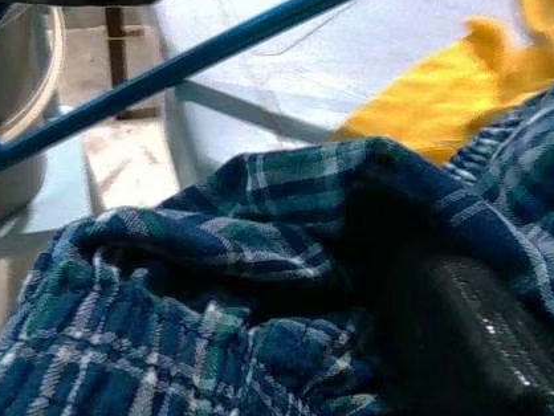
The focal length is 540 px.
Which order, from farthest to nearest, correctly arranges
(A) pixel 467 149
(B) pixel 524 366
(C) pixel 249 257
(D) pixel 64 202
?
(D) pixel 64 202
(A) pixel 467 149
(C) pixel 249 257
(B) pixel 524 366

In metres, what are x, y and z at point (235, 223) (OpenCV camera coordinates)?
(-0.007, 0.003, 0.089)

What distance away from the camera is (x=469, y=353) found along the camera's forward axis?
6.5 centimetres

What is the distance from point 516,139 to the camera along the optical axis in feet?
0.32

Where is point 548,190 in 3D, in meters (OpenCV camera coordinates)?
(0.042, -0.003, 0.087)

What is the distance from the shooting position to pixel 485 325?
0.07 metres

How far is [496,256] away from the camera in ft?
0.25

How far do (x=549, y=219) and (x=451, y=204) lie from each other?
0.68 inches

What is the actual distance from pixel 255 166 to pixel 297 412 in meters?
0.04

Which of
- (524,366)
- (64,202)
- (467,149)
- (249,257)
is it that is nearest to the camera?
(524,366)

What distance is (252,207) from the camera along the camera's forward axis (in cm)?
9.4

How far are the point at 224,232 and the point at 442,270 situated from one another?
1.35 inches

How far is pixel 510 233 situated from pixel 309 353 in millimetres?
33

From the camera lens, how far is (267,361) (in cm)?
7.7

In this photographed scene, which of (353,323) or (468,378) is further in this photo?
(353,323)

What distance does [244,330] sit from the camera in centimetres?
8.0

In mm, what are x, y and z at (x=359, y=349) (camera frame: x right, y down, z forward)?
(13, 22, 85)

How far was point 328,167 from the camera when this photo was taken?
9.2 cm

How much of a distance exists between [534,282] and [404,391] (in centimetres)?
2.3

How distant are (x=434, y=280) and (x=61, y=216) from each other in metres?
0.73

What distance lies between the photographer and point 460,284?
0.239ft

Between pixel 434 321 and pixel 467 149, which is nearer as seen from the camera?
pixel 434 321

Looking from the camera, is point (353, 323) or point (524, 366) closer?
point (524, 366)
